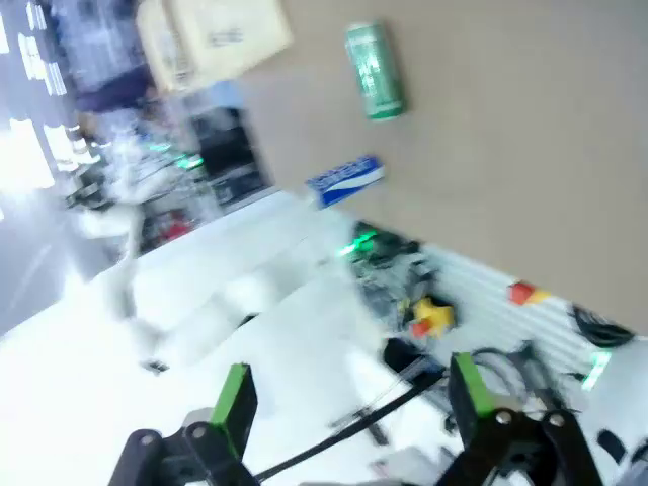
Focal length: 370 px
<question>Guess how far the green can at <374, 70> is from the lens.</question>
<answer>About 436 millimeters</answer>
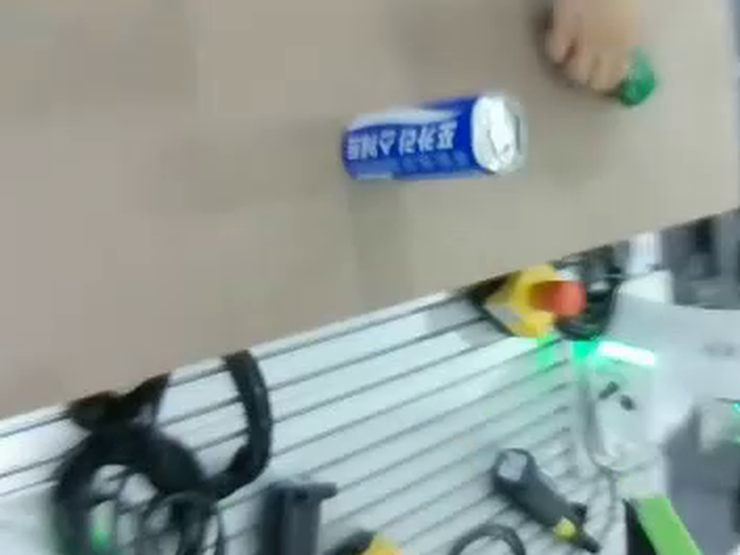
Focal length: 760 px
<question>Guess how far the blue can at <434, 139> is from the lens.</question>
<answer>About 469 millimeters</answer>
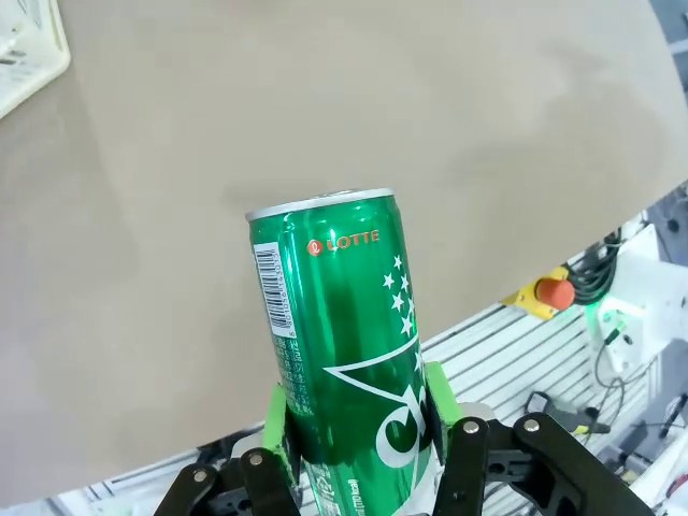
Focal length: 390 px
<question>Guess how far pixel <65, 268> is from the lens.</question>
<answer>About 282 millimeters</answer>
